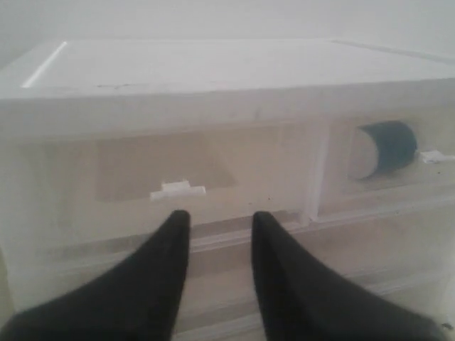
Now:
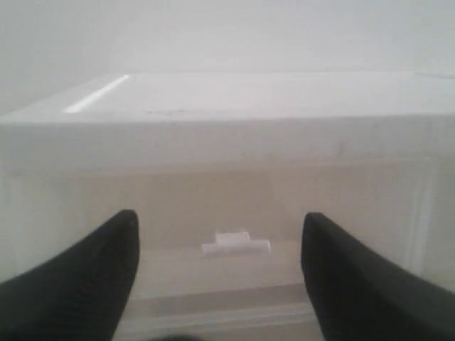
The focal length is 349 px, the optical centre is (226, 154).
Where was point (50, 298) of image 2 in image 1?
on the gripper
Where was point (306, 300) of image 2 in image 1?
[235, 230]
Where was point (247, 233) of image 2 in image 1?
[187, 181]
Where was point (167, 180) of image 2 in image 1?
[118, 142]
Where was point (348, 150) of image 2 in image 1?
[262, 114]
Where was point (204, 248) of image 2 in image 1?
[152, 195]
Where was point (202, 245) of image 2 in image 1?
[151, 193]
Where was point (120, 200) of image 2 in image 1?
[78, 159]
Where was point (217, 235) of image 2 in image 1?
[163, 185]
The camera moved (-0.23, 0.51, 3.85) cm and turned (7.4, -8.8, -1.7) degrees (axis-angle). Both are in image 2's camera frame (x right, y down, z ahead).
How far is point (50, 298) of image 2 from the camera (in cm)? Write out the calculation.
Match in image 1: it moves with the camera, so can't triangulate
Estimated depth ≈ 6.3 cm
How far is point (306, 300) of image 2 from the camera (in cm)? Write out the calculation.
Match in image 1: (235, 230)
Lens distortion: small
With the camera's turn undone = (235, 230) rotated by (-7.4, 8.8, 1.7) degrees = (288, 282)
Disparity in x = 288 - 306 = -18 px
Pixels from centre = 288 - 226 = 62 px
Depth = (focal length * move right - pixels from centre * move ahead) / disparity = (349 * (-0.23) - 62 * 3.85) / (-18) = (-80.27 - 238.7) / (-18) = -318.97 / (-18) = 17.7 cm
